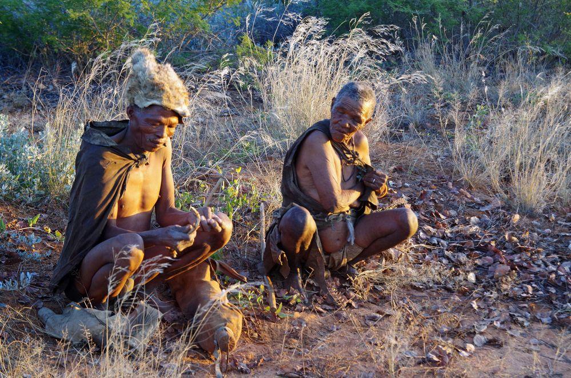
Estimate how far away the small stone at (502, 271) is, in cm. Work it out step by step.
Endpoints: (494, 270), (510, 270)
Real span ≈ 12.2 cm
Span in pixels = 510 - 494 = 16 px
Focal length ≈ 590 px
Distance = focal length · real span / span in pixels = 590 · 12.2 / 16 = 449.9 cm
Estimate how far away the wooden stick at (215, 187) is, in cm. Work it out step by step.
Endpoints: (224, 172), (204, 206)
Real span ≈ 27.5 cm
Span in pixels = √((224 - 204)² + (206 - 172)²) = 39 px
Distance = focal length · real span / span in pixels = 590 · 27.5 / 39 = 416.0 cm
